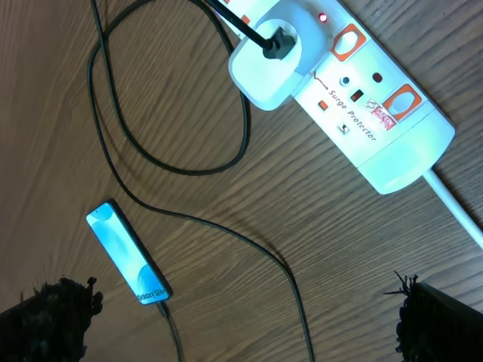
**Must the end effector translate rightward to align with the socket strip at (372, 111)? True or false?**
True

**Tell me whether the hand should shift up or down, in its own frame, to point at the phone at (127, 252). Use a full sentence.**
In the tool frame, the vertical direction toward the phone at (127, 252) is down.

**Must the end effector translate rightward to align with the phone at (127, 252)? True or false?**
False

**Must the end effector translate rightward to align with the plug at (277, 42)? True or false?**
True

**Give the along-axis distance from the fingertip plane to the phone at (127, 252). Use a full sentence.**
The remaining forward travel before the fingers are even with the phone at (127, 252) is 295 mm.

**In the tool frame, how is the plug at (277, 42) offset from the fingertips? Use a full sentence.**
In the end effector's own frame, reaching the plug at (277, 42) takes a move of 16 mm to the right, 65 mm up and 145 mm forward.

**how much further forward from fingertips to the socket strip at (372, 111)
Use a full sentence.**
The gripper's remaining advance to be level with the socket strip at (372, 111) is 151 mm.

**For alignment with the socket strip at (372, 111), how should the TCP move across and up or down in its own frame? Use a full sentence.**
The in-plane displacement from the gripper axis to the socket strip at (372, 111) amounts to 83 mm to the right and 21 mm up.

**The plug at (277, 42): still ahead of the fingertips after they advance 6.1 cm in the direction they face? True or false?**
True

